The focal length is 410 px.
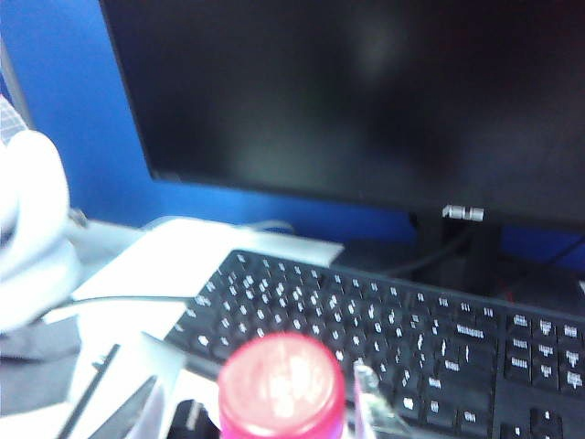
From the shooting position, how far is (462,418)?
0.301 m

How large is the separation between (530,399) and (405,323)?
0.105 meters

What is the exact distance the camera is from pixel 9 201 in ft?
1.429

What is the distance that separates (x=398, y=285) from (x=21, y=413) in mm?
344

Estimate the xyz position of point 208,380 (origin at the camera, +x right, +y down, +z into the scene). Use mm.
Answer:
(-76, 138, 354)

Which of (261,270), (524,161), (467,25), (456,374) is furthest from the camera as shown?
(261,270)

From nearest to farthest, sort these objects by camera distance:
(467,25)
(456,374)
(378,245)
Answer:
(467,25) → (456,374) → (378,245)

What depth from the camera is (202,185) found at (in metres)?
0.407

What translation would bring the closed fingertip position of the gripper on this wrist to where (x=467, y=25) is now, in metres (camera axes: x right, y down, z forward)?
(0.114, -0.157, 0.163)

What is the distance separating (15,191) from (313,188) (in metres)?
0.318

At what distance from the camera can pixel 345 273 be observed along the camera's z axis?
0.416m

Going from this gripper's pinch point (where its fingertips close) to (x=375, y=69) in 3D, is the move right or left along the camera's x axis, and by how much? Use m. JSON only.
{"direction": "right", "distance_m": 0.063}

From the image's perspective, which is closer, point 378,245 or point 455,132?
point 455,132

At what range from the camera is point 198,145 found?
0.381 m

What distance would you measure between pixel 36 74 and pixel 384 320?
569mm

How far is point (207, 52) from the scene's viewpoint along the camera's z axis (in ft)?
1.081

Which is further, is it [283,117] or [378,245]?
[378,245]

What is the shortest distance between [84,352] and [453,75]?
388 millimetres

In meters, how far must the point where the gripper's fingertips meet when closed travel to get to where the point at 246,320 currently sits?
0.292

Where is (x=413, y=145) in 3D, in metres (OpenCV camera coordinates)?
(0.087, -0.054, 0.312)

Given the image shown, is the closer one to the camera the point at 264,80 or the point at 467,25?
the point at 467,25

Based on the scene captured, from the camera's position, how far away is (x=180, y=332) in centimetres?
37.8

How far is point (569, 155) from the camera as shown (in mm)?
279

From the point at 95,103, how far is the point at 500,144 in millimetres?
511

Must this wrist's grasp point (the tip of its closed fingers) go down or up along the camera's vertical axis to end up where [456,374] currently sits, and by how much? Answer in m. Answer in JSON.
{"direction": "down", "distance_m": 0.086}

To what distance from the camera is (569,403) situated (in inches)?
12.03

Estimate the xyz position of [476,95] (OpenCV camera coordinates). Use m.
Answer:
(0.119, -0.082, 0.279)
